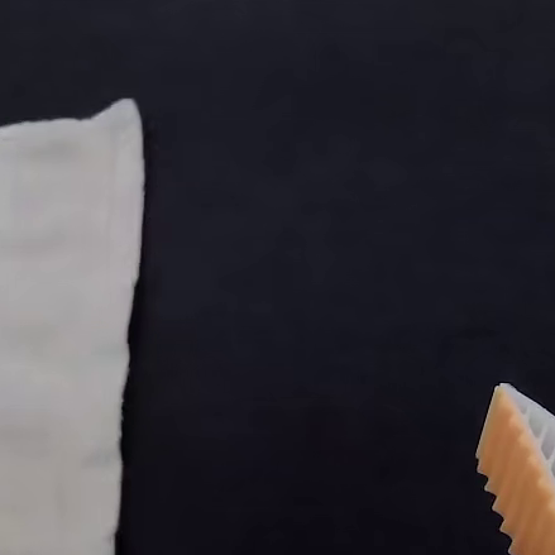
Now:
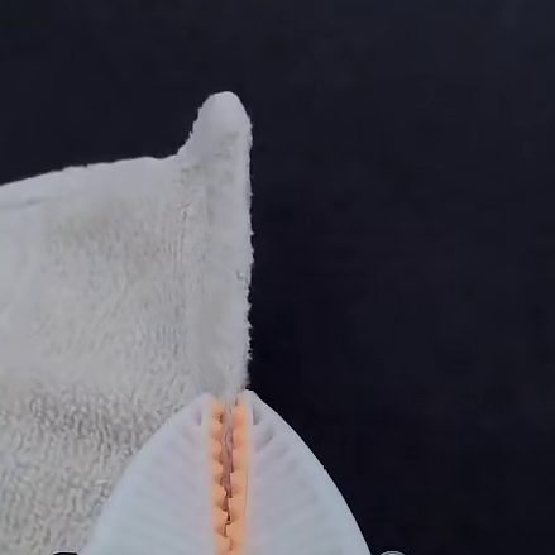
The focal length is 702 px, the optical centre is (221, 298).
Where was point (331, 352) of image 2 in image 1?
[181, 167]
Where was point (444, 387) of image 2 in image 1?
[250, 174]
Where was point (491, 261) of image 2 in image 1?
[275, 108]
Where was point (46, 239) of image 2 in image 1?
[9, 145]
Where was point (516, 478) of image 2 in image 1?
[304, 214]
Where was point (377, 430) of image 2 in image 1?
[212, 201]
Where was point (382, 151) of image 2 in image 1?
[204, 64]
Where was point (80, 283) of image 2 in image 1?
[33, 162]
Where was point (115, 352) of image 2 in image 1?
[58, 189]
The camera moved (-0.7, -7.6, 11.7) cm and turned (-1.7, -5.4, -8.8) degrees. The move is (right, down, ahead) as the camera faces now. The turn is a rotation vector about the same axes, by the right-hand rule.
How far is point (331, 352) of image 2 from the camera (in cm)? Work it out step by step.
Same point in image 1: (181, 167)
Lens distortion: small
Corrected for the turn = (181, 167) rotated by (1.7, 5.4, 8.8) degrees = (269, 146)
Parallax in y = 146 − 352 = -206 px
Pixels from centre = 146 − 298 = -152 px
Depth = (focal length × move down − pixels from centre × move ahead) ÷ parallax = (702 × (-7.6) − (-152) × 11.7) ÷ (-206) = (-5335.2 − (-1778.4)) ÷ (-206) = -3556.8 ÷ (-206) = 17.3 cm
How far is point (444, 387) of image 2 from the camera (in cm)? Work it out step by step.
Same point in image 1: (250, 174)
Lens distortion: too large to triangulate
Estimated depth ≈ 15.9 cm
